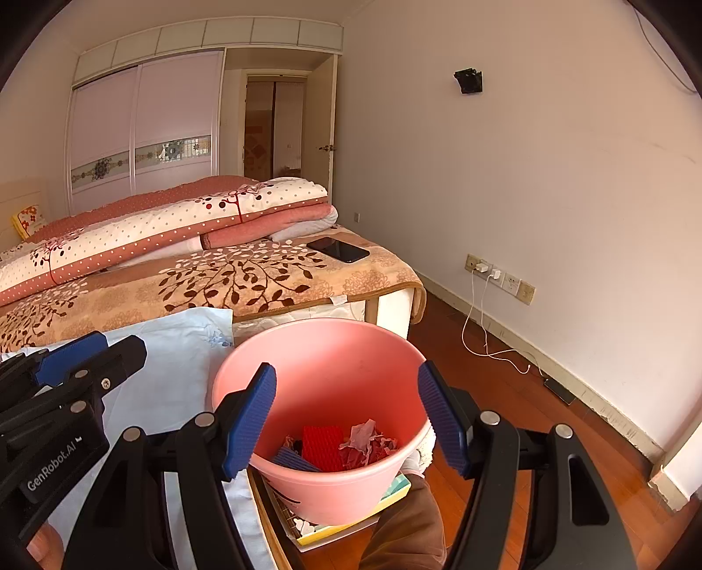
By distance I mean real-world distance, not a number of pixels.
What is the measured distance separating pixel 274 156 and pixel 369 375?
11.683ft

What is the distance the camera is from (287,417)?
375mm

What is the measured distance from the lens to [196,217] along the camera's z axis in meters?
0.56

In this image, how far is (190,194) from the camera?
1.25 m

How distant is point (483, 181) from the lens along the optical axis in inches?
43.75

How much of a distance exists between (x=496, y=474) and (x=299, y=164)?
12.604 feet

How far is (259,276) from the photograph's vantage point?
1.679 ft

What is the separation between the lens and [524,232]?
0.98 meters

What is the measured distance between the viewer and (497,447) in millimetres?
63

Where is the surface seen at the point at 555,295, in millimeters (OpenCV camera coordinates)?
(865, -9, 891)

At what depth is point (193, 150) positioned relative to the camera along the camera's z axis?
6.378 feet

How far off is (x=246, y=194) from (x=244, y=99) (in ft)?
9.42

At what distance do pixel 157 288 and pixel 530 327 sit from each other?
4.419 feet

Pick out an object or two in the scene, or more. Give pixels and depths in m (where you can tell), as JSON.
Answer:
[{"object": "pink bucket", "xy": [324, 350], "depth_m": 0.358}, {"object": "wardrobe doors", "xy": [145, 118]}]

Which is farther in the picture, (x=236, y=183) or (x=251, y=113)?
(x=251, y=113)

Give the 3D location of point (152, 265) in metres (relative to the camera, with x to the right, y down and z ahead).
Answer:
(-0.484, -0.080, 0.537)

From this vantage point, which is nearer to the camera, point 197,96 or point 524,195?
point 524,195

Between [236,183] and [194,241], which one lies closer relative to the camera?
[194,241]
